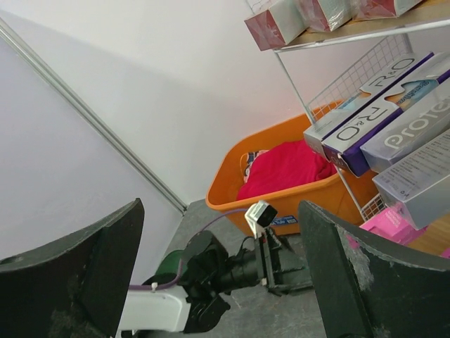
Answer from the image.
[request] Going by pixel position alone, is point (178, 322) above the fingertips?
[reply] no
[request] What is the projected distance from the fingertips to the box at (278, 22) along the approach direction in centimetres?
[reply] 19.8
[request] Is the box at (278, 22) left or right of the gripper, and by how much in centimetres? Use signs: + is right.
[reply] 5.7
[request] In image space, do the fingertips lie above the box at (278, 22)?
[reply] no
